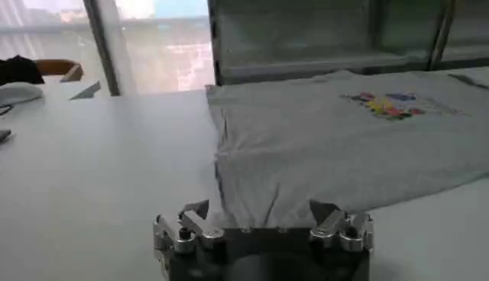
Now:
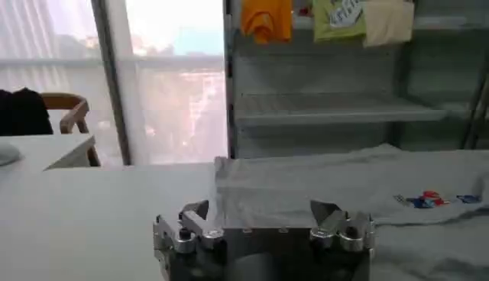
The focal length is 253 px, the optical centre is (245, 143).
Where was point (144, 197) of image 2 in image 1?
[152, 107]
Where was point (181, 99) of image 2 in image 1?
[170, 61]
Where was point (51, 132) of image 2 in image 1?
hidden
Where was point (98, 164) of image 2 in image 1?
hidden
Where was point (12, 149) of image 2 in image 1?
[36, 88]
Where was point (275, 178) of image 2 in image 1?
[250, 93]
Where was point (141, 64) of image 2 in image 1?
[129, 28]
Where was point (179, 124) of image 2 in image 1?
[170, 85]
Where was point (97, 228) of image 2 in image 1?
[122, 122]
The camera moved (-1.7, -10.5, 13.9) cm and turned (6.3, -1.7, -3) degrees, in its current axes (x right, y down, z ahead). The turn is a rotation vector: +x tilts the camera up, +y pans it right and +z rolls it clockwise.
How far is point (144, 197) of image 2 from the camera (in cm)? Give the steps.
Same point in image 1: (152, 107)
Lens distortion: small
Corrected for the turn = (152, 107) rotated by (-6.3, 1.7, 3) degrees = (163, 131)
Parallax in y = 131 - 197 = -66 px
Pixels from centre = 131 - 143 = -12 px
Depth = (focal length · move down - pixels from centre · move ahead) / parallax = (253 · (-10.5) - (-12) · 13.9) / (-66) = (-2656.5 - (-166.8)) / (-66) = -2489.7 / (-66) = 37.7 cm
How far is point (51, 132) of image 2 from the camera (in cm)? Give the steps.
Same point in image 1: hidden, so can't triangulate
Estimated depth ≈ 142.8 cm
